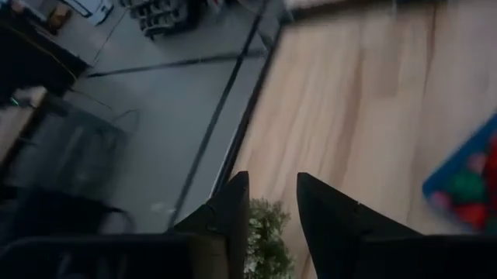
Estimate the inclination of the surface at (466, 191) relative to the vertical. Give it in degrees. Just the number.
71
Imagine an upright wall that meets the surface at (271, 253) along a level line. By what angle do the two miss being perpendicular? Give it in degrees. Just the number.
59
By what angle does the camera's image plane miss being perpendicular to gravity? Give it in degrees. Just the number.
42
